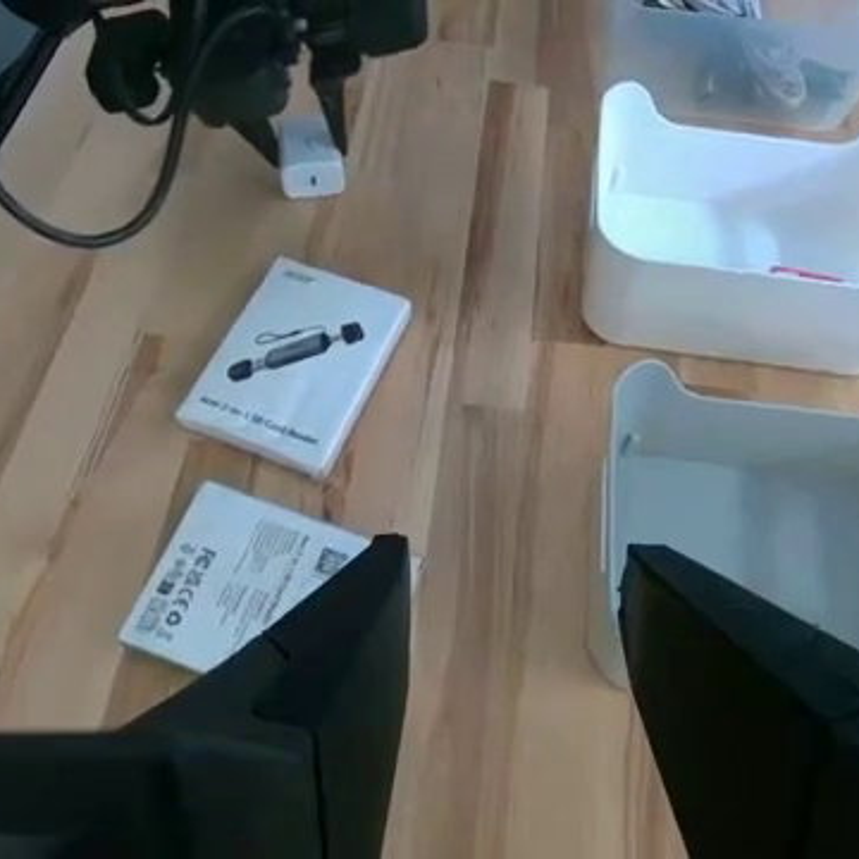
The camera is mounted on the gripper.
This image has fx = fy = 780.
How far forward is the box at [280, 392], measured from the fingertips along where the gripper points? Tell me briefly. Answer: 28.8 centimeters in the pointing direction.
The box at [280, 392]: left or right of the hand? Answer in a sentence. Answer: I'd say left.
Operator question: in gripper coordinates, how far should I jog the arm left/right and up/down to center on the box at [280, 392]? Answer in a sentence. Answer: The gripper should go 10.0 centimeters left and 6.7 centimeters down.
